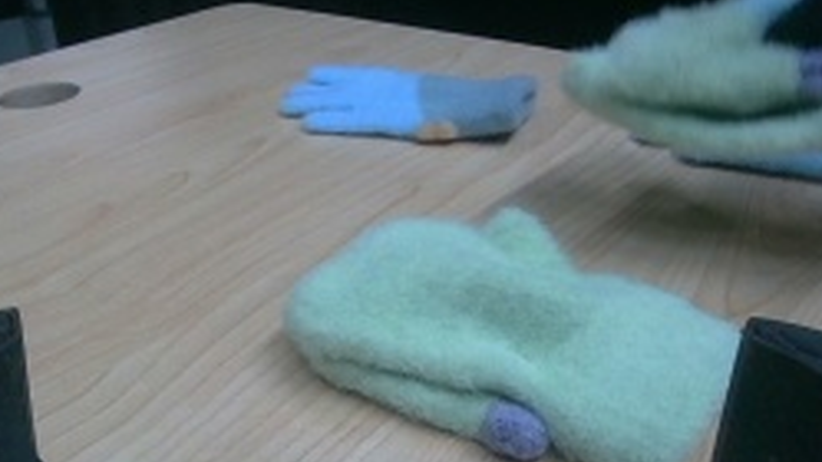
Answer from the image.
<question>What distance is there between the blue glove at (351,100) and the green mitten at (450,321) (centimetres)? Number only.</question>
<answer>21.9</answer>
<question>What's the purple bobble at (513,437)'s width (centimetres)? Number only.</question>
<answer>1.5</answer>
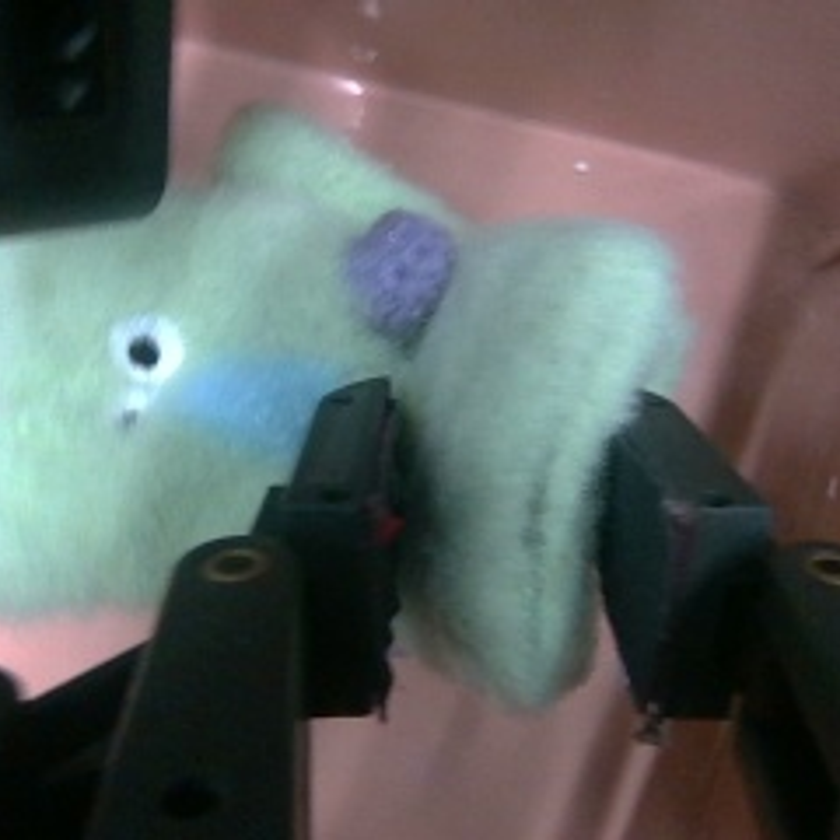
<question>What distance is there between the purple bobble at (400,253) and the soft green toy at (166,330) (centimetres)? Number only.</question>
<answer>3.2</answer>
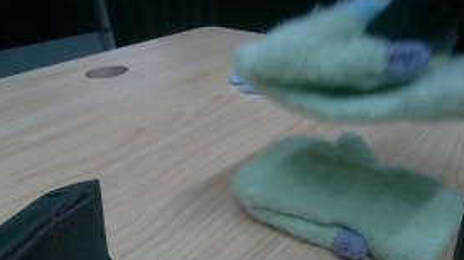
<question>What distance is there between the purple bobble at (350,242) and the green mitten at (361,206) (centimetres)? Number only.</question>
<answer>1.9</answer>
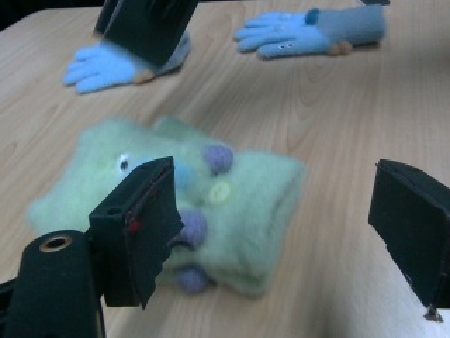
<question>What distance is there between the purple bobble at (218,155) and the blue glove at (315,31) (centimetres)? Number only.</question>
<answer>18.8</answer>
